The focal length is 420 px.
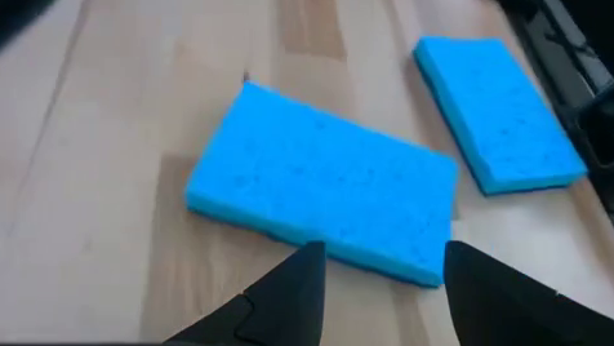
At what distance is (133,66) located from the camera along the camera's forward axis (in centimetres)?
20.2

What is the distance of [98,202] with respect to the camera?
0.16 m

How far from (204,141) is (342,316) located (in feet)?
0.31

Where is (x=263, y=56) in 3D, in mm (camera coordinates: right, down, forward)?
(-22, -61, 226)

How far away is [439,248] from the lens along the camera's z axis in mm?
160

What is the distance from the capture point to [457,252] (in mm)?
95

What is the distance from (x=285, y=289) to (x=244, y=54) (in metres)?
0.17

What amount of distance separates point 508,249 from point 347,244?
8.7cm

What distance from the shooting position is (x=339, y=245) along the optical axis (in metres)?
0.16

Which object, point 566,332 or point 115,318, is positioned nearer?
point 566,332

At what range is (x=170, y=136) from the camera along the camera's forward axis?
0.18m

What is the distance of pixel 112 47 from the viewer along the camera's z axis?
0.21 metres

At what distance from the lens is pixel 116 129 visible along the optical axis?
18.0 centimetres

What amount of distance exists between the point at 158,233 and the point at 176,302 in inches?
1.08

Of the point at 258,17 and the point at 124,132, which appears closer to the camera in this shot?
the point at 124,132

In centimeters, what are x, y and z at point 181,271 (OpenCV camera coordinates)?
(-4.4, 3.5, 15.1)

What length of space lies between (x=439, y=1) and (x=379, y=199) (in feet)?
0.68

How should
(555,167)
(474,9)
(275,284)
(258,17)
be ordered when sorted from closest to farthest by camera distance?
(275,284) → (555,167) → (258,17) → (474,9)

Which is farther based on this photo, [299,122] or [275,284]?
[299,122]

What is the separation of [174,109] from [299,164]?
0.07 metres

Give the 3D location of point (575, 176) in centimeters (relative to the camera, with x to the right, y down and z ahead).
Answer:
(14.5, 0.2, 21.2)

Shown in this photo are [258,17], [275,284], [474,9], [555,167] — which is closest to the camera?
[275,284]

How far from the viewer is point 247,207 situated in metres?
0.15
